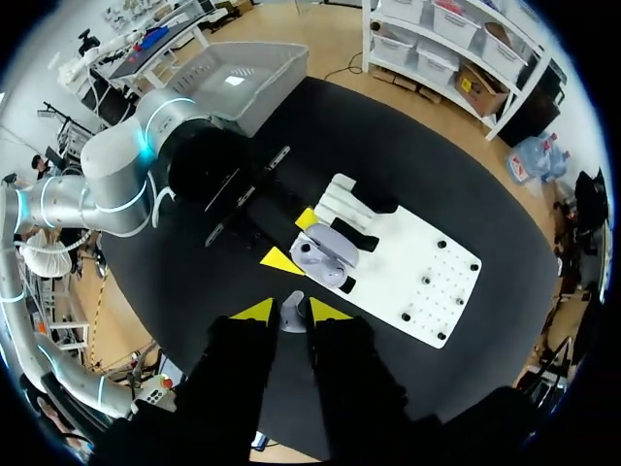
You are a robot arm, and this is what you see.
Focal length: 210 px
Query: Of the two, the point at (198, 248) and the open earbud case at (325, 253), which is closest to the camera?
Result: the open earbud case at (325, 253)
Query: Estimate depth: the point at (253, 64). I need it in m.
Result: 0.402 meters
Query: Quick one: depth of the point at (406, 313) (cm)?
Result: 24.8 centimeters
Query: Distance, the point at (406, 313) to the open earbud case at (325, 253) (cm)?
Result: 19.1 centimeters
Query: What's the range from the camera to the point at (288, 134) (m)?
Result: 0.345 meters
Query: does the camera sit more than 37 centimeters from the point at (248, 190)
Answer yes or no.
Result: no
